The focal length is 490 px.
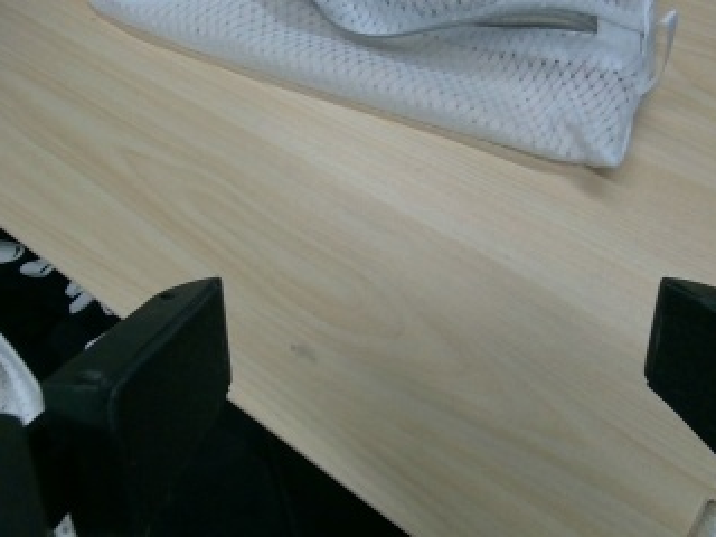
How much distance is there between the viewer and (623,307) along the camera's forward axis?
19.0 cm

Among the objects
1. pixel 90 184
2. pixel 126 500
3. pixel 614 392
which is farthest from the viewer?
pixel 90 184

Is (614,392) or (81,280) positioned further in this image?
(81,280)

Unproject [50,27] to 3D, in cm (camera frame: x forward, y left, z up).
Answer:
(31.1, 18.7, 14.7)

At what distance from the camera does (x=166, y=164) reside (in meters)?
0.254

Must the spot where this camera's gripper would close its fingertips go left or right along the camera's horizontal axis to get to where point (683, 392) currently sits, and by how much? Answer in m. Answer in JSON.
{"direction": "right", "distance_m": 0.041}

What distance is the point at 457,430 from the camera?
0.182 m

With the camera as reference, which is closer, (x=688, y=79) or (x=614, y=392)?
(x=614, y=392)

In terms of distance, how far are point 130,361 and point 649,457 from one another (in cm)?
17.8

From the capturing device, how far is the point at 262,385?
0.201m

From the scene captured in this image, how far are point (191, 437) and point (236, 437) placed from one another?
0.131m

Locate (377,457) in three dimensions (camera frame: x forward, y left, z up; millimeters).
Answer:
(183, -8, -71)

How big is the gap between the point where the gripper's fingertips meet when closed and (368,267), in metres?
0.104

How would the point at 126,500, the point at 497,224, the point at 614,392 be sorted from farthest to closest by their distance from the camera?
the point at 497,224 > the point at 614,392 > the point at 126,500

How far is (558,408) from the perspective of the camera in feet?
0.588

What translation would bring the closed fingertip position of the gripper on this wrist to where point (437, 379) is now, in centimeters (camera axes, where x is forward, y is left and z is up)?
(7.9, -1.4, -3.7)

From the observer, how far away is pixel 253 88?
26.5 centimetres

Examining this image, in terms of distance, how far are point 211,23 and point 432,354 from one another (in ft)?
0.755

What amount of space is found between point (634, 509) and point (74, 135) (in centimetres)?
31.3

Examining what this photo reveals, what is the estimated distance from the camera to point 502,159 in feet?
0.738

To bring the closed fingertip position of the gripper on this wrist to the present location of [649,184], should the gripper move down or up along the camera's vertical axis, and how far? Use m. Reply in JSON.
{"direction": "up", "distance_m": 0.044}

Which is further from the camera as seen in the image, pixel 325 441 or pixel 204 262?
pixel 204 262

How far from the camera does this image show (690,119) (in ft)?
0.719

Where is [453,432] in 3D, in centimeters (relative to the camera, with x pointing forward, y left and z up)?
(18.2, -3.6, -6.2)

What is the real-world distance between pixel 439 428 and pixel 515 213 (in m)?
0.099

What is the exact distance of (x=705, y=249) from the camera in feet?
0.636

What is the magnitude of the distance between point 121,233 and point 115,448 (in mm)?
200
